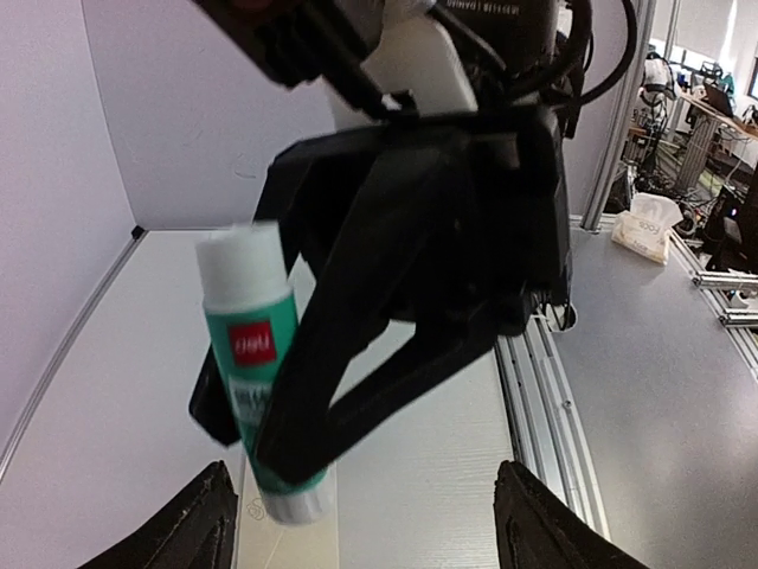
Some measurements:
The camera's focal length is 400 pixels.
Suppose a depth sensor read the green glue stick @ [255, 357] as exactly as far away as the envelope @ [278, 549], and the reading for the envelope @ [278, 549] was accurate. Was the reading for the green glue stick @ [255, 357] too high or too low?
A. too low
B. too high
B
In a depth map from this camera where larger values mean farther, would the green glue stick @ [255, 357] have a smaller value than the envelope @ [278, 549]?
A. no
B. yes
B
From the camera's view, is it false that the envelope @ [278, 549] is to the right of the gripper?
A. no
B. yes
B
Sliding a ruler held flat across the picture from its bottom edge upward, which of the green glue stick @ [255, 357] or the envelope @ [278, 549] does the ruler reach first?
A. the envelope
B. the green glue stick
A
Which of the envelope @ [278, 549] or the green glue stick @ [255, 357] has the larger y coordinate if y increases upward in the image?
A. the envelope
B. the green glue stick
B
